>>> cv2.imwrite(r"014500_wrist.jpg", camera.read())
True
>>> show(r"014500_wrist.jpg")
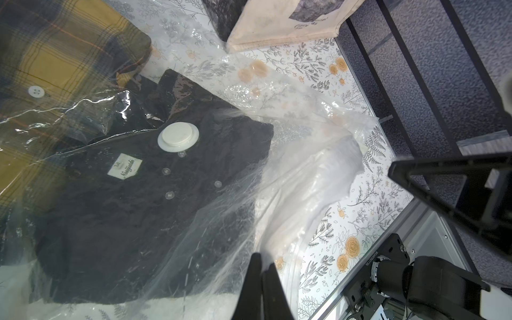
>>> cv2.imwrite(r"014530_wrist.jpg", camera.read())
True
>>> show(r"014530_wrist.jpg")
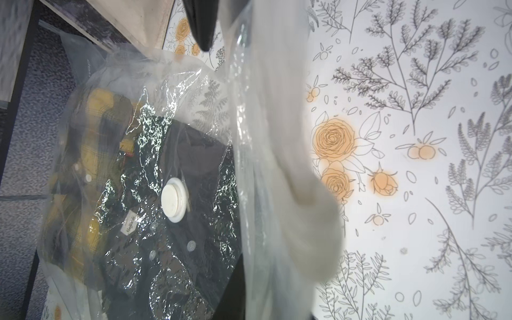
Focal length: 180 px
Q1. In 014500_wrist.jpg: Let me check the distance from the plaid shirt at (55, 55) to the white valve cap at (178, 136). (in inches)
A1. 6.2 in

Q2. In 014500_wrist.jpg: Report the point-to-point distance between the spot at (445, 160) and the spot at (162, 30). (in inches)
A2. 16.7 in

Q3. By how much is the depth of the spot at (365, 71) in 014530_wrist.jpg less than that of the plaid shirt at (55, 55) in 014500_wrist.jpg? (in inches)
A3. 1.9 in

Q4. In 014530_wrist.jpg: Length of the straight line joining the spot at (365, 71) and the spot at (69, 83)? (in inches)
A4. 23.9 in

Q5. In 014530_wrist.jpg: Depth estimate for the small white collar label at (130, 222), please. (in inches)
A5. 10.5 in

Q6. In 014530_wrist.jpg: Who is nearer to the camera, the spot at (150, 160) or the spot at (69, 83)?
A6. the spot at (150, 160)

